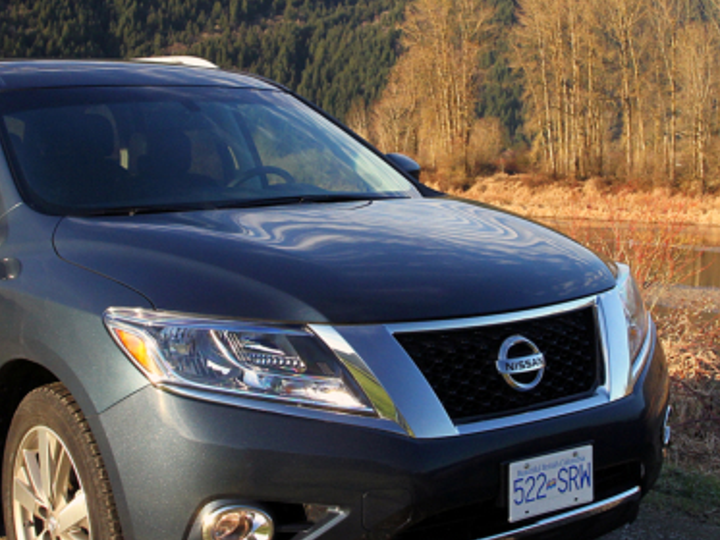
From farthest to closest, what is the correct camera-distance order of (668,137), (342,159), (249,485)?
(668,137), (342,159), (249,485)

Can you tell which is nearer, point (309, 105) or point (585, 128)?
point (309, 105)

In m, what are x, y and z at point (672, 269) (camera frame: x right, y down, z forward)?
(4.57, -0.03, 14.59)

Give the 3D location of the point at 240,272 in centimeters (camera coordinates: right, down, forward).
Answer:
(-33, 1, 275)

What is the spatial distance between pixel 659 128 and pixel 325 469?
219 feet

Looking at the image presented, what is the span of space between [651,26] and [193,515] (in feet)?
239

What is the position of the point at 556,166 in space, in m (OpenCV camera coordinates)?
(12.83, -6.78, 64.50)

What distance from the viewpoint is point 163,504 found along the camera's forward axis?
8.54ft

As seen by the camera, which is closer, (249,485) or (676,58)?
(249,485)

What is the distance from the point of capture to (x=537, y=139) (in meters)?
67.6

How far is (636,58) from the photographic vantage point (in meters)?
66.8

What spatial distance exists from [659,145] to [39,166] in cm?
6469

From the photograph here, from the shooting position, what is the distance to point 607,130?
2631 inches

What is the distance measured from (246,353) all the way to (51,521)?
98cm

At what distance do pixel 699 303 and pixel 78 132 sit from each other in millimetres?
17972

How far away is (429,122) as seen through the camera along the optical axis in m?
70.0

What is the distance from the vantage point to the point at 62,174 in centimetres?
351

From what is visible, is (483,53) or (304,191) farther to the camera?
(483,53)

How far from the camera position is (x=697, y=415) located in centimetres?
814

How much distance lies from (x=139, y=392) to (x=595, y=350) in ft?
4.46

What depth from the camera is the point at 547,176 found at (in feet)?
202

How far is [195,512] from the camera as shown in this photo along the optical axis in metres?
2.57

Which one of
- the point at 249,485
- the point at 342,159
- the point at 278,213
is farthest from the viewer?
the point at 342,159
